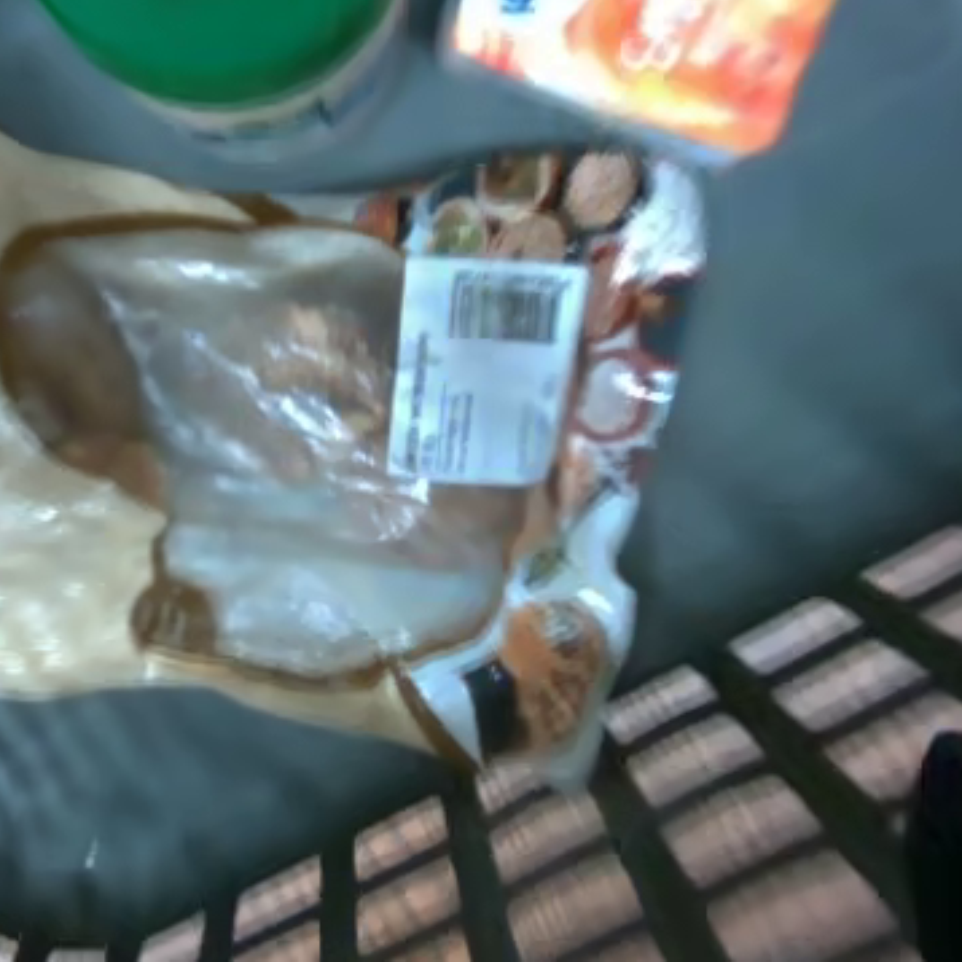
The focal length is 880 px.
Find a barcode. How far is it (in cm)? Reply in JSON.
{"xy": [503, 304], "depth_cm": 20.2}
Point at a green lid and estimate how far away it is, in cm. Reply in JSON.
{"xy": [205, 49], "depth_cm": 13.3}
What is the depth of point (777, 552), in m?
0.225
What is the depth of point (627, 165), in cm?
20.3
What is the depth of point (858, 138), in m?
0.209
